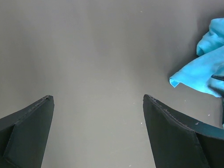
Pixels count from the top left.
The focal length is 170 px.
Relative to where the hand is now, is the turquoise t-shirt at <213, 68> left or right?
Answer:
right
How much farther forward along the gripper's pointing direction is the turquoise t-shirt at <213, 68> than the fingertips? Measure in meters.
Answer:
0.118 m
